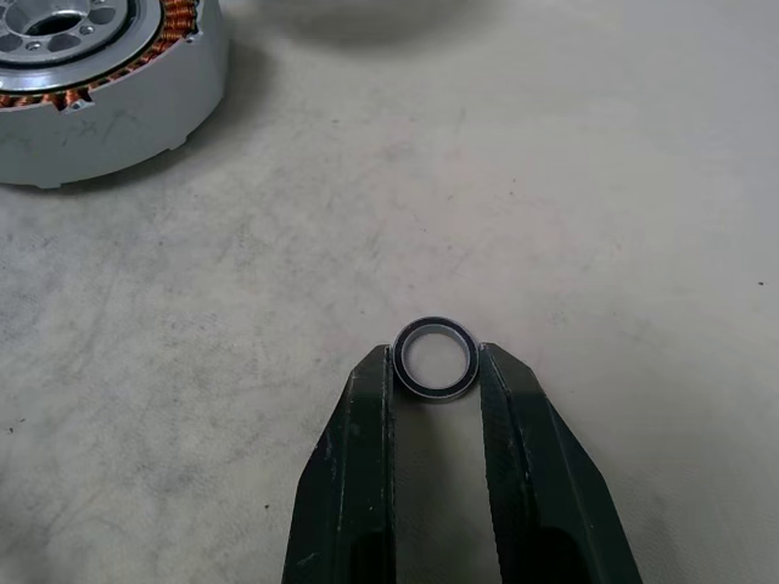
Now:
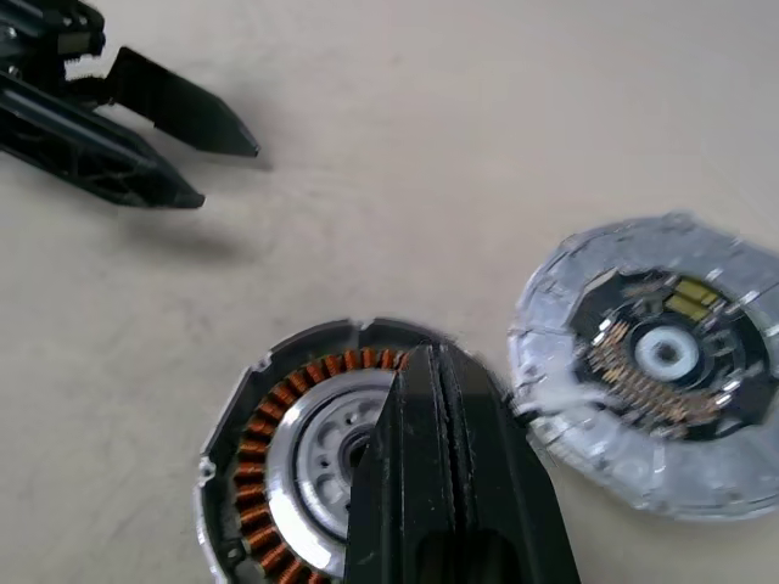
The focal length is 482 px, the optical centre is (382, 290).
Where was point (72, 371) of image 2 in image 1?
out of view
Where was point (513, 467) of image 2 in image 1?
on the gripper
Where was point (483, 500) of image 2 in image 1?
on the gripper
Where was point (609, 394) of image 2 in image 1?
out of view
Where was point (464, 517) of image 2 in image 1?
on the gripper
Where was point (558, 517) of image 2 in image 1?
on the gripper
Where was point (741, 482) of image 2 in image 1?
out of view
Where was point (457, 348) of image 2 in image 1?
on the gripper
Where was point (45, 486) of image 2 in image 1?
out of view
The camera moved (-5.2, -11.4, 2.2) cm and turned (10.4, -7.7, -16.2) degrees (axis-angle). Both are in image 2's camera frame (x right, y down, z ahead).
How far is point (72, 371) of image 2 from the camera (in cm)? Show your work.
Same point in image 1: out of view, so can't triangulate
Depth by eye ≈ 17.2 cm
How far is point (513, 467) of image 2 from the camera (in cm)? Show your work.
Same point in image 1: it moves with the camera, so can't triangulate
Depth by eye ≈ 6.6 cm
